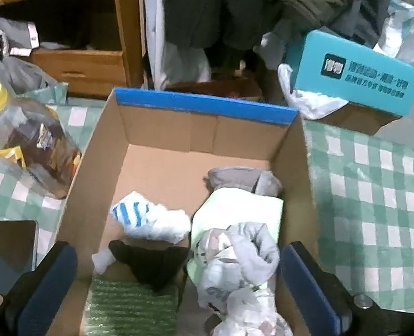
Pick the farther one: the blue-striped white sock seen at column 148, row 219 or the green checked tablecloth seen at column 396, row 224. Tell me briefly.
The green checked tablecloth sits farther back.
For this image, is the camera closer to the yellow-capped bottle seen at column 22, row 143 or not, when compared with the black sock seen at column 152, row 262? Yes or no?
yes
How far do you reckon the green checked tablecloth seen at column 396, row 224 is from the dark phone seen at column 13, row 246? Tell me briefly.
It's about 58.0cm.
